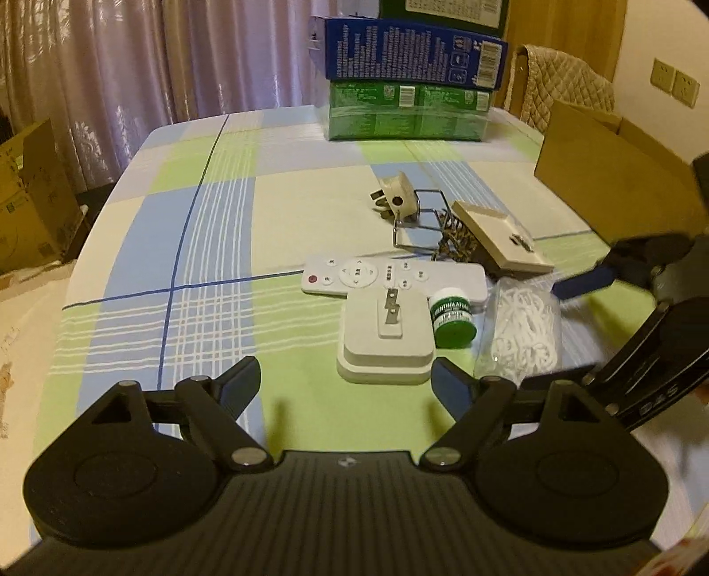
Find the real distance, not the image one, between the point at (130, 83) and the point at (548, 157). Give it in centimeters. Round it. Just the number.
=> 148
Estimate the true distance between the point at (202, 405) and the point at (298, 369). Give it in centimeters. Round it. Just the number.
=> 13
Tell me if the point at (130, 83) is farther away than the point at (548, 157).
=> Yes
Which object lies further away from the lens, the point at (202, 405) or the point at (298, 369)?
=> point at (298, 369)
How far into the scene is the point at (119, 266), counting from the camera, in centimeters? Round it. Just the number.
=> 27
